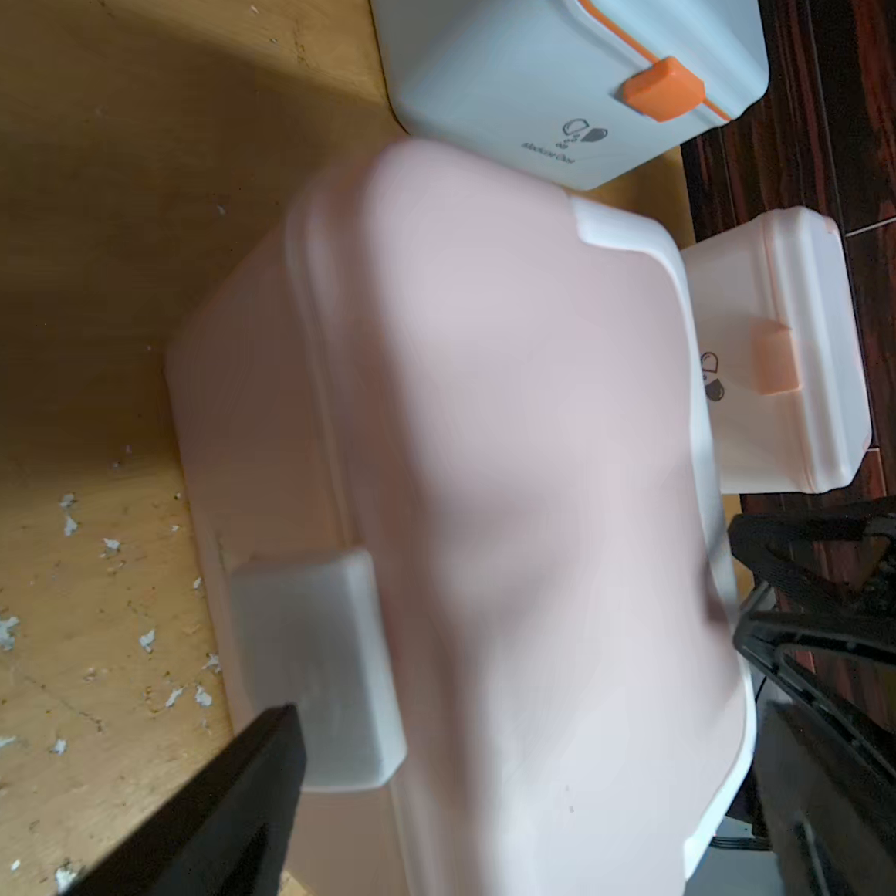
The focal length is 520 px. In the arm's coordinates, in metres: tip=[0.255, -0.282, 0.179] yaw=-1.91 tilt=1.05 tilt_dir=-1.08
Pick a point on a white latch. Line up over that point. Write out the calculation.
White latch: pixel (313, 668)
Spot straight below the gripper: (442, 712)
Offset right in the picture: about -0.016 m
Offset up in the picture: about 0.007 m
Picture right, in the arm's axes = (cos(yaw), sin(yaw)) = (cos(-1.91), sin(-1.91)) = (-0.333, -0.943)
Picture up, in the arm's axes = (-sin(yaw), cos(yaw)) = (0.943, -0.333)
Move = offset right * picture right + offset up * picture up = -0.016 * (-0.333, -0.943) + 0.007 * (0.943, -0.333) = (0.012, 0.013) m
New position = tip + move = (0.255, -0.282) + (0.012, 0.013) = (0.267, -0.269) m
Distance to move = sqrt(0.012^2 + 0.013^2) = 0.018 m
Already lined up (within 0.02 m)? 0.018 < 0.02, so yes
